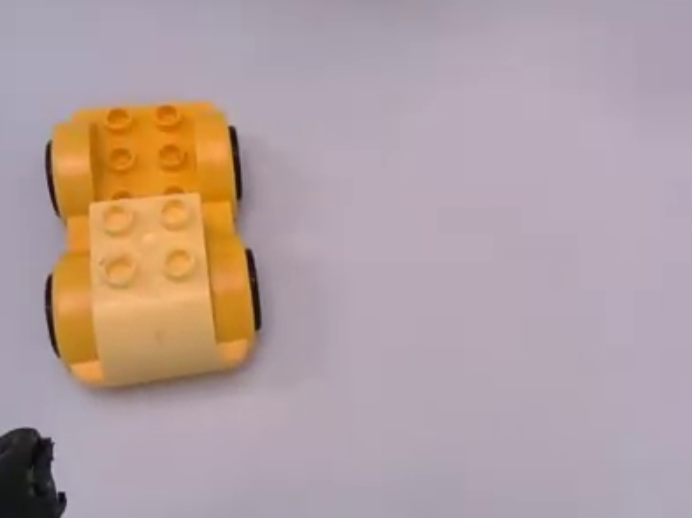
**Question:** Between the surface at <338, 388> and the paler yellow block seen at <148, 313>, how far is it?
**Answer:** 6.8 cm.

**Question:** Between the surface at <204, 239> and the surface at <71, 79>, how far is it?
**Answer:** 10.6 cm.

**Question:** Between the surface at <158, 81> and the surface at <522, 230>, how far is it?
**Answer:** 15.2 cm.

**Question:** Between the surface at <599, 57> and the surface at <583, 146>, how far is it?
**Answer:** 5.4 cm.

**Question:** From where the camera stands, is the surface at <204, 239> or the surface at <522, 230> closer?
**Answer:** The surface at <204, 239>.

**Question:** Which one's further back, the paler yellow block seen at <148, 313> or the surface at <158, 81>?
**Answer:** The surface at <158, 81>.

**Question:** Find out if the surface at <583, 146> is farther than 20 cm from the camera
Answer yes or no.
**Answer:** Yes.

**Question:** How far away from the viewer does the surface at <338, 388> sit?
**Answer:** 22.8 cm.

